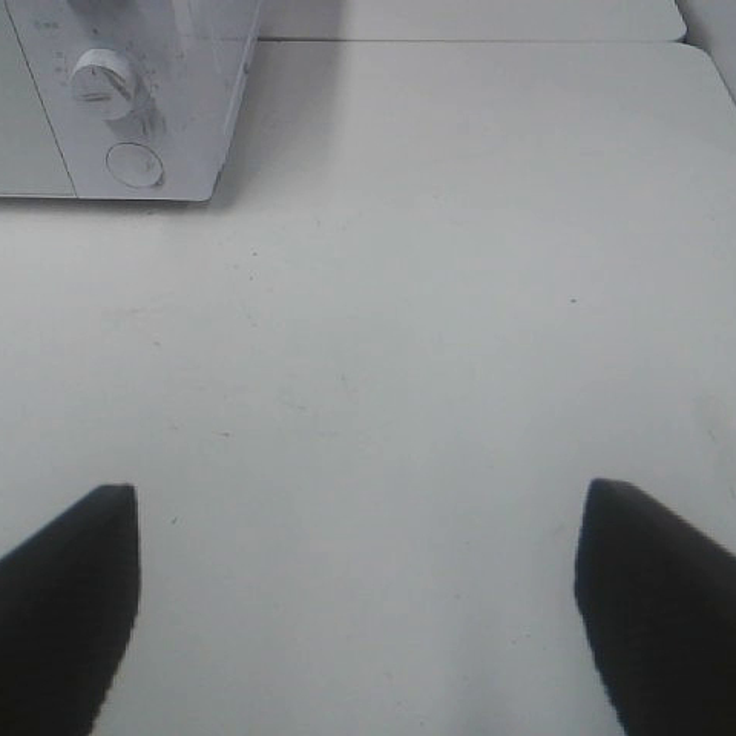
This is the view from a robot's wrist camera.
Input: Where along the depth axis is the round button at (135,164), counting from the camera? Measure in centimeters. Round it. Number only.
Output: 50
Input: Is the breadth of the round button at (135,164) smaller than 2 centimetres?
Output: no
